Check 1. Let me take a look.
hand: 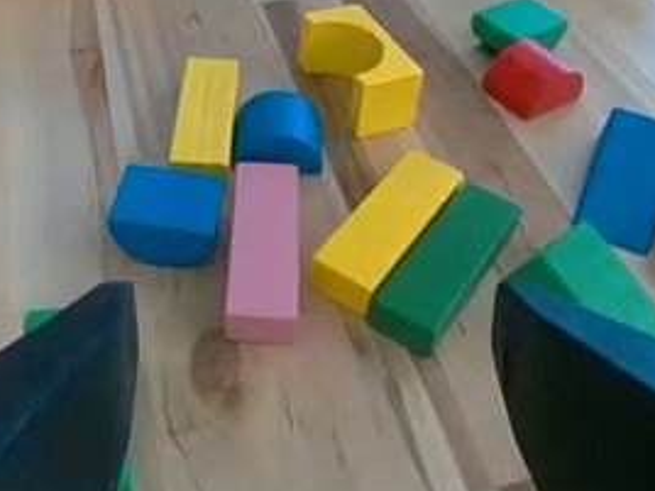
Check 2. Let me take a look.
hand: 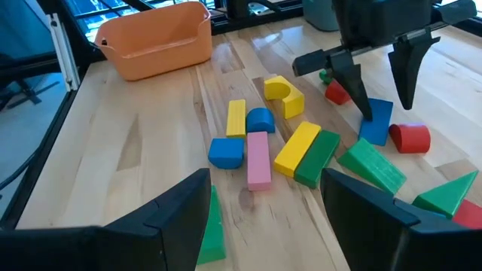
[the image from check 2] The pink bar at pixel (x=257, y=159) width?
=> around 2.5 centimetres
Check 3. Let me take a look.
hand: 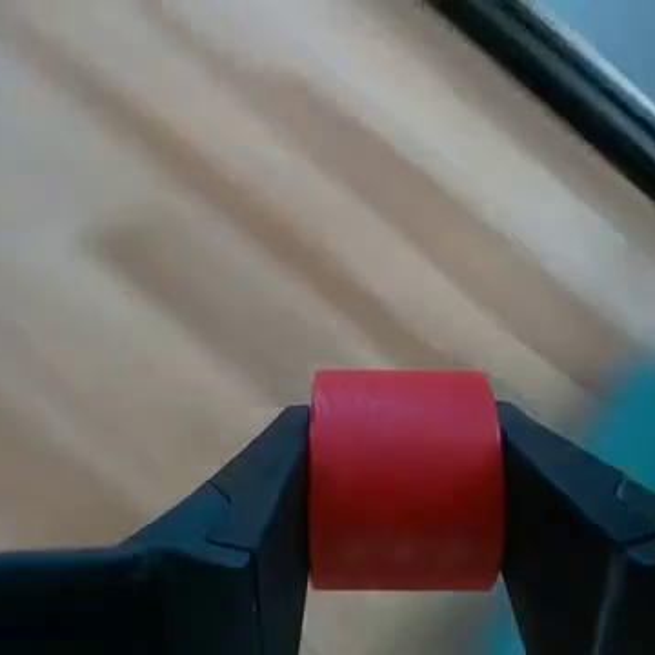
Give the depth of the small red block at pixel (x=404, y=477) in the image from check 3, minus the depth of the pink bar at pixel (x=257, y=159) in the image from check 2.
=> -18.6 centimetres
